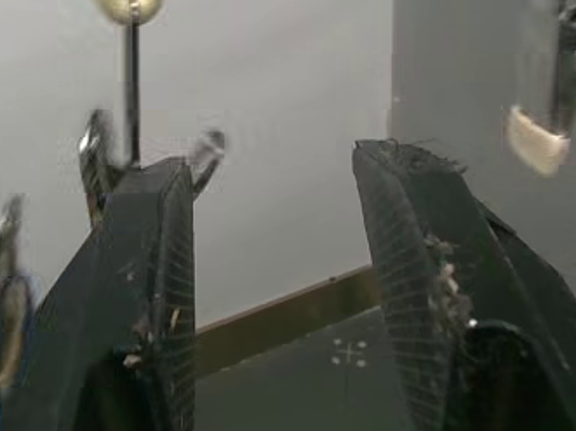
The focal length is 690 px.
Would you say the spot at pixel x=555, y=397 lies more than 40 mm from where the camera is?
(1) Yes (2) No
1
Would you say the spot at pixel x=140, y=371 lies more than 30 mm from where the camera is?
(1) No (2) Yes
2
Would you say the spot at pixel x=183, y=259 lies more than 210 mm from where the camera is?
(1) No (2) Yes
1
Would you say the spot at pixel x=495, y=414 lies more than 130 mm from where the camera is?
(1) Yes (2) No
2
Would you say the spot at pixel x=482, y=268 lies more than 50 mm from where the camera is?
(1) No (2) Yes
2
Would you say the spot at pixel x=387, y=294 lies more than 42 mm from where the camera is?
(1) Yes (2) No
1
